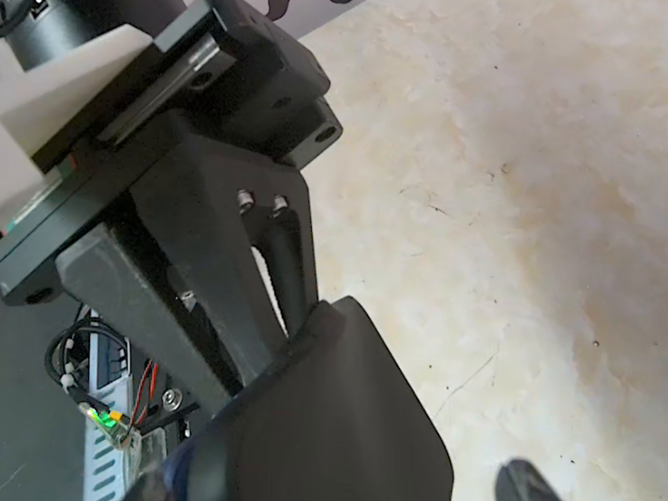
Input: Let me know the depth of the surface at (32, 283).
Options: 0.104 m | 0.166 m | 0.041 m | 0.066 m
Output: 0.166 m
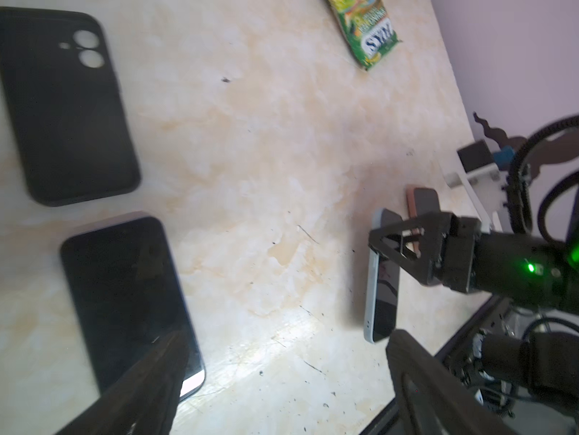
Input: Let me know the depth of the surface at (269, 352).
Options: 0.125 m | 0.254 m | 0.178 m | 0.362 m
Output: 0.254 m
